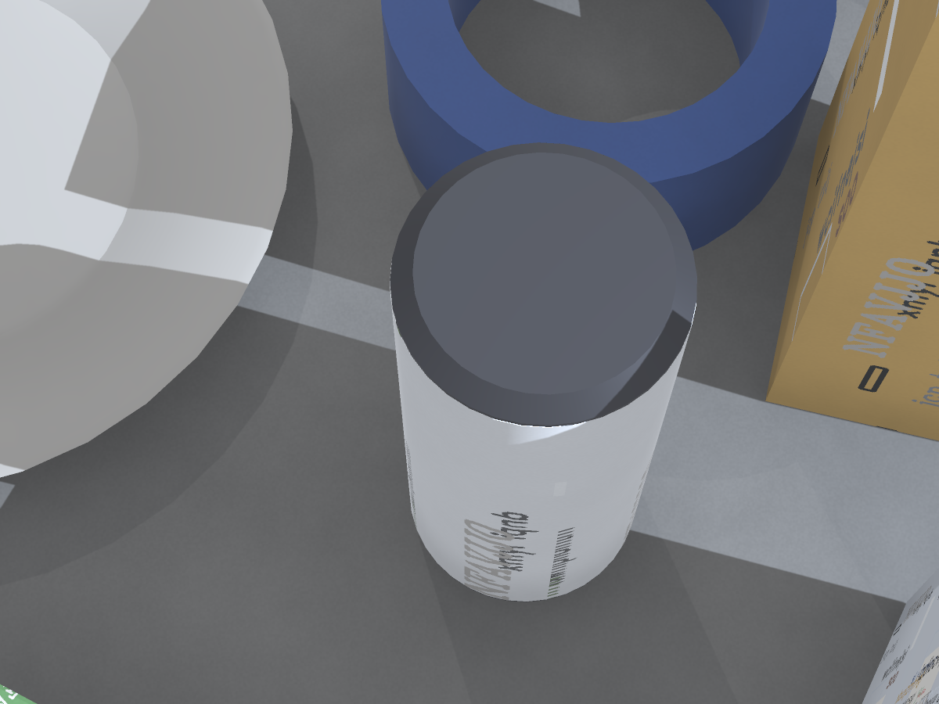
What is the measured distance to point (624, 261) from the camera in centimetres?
32.1

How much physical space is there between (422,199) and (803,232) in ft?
0.510

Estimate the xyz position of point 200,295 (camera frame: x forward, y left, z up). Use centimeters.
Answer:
(44.8, 6.4, 1.4)

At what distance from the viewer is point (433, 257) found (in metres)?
0.321

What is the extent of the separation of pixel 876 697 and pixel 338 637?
122mm

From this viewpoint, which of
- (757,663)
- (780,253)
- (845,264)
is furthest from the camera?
(780,253)

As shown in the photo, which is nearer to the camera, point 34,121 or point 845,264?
point 845,264

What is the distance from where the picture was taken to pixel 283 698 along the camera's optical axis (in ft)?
1.404

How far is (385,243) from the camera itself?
46.9cm

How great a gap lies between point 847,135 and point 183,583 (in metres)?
0.182

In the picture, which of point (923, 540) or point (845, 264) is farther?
point (923, 540)

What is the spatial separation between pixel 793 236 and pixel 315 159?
0.122 m

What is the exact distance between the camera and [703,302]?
46.3 cm

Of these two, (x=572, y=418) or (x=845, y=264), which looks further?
(x=845, y=264)

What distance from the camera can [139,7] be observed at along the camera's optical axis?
482 millimetres

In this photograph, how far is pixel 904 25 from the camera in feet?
1.091

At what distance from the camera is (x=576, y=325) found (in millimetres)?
317

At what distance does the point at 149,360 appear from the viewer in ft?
1.447

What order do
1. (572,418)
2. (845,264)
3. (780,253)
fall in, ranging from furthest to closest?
(780,253) → (845,264) → (572,418)

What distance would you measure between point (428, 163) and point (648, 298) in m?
0.150

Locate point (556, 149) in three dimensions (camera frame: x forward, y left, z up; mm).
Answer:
(330, -15, 36)

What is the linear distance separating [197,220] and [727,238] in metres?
0.131

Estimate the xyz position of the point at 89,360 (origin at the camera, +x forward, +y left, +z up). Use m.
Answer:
(0.445, 0.090, -0.002)
